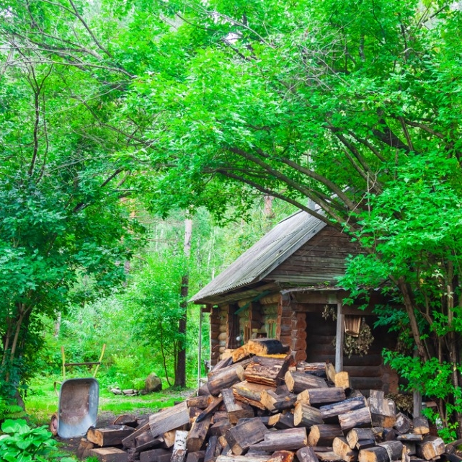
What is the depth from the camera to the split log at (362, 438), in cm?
644.9
